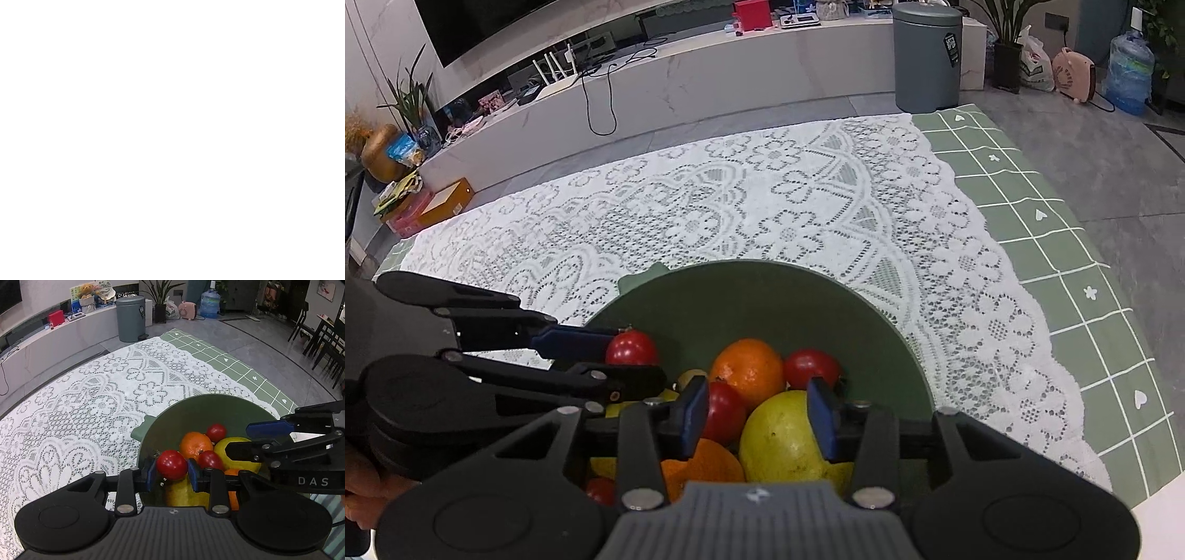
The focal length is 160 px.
What's the distance from my viewpoint to the green checked mat located at (237, 365) in cm? No need to be exact.
40 centimeters.
how far away is the green bowl located at (194, 406) from the camera in this shot
(Unit: cm) No need to be exact.
Approximately 21 centimeters.
what is distance of the red tomato located at (171, 467) to the camera
(Unit: cm) No need to be exact.
It's roughly 14 centimeters from the lens.
For this image, is the camera closer to the spot at pixel (193, 438) or not, when compared with the grey bin located at (130, 317)?
yes
Who's farther from the camera here, the spot at pixel (219, 359) or the spot at pixel (173, 310)?
Farther: the spot at pixel (173, 310)
Looking at this photo, what's the depth of the spot at pixel (56, 373) in cm? No need to be exact.
102 centimeters, roughly.
What's the as-the-crow-flies distance from the green bowl located at (194, 406) to the spot at pixel (56, 373) in cm? No need to be exact.
They're about 131 centimeters apart.
